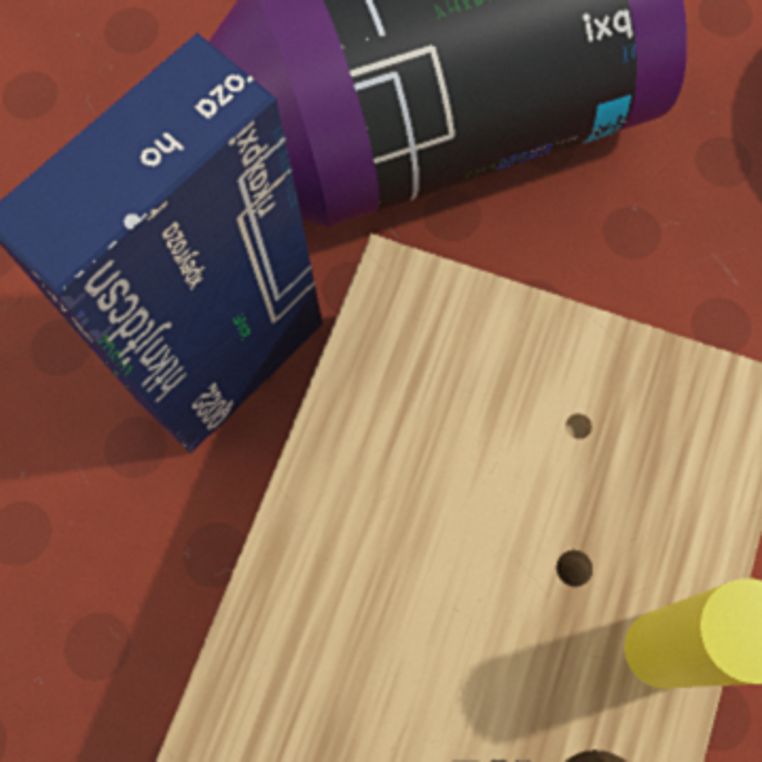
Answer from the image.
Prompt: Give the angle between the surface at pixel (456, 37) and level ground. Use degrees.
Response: 25

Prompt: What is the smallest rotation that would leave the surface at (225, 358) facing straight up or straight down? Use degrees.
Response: 90

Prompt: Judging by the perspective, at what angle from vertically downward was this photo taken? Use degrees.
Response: 18

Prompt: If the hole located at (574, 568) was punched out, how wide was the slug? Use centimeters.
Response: 0.8

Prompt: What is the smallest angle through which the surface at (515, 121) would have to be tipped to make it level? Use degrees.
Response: 70

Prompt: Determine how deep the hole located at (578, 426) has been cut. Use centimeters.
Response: 0.6

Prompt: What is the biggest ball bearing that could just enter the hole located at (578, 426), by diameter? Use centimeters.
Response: 0.6

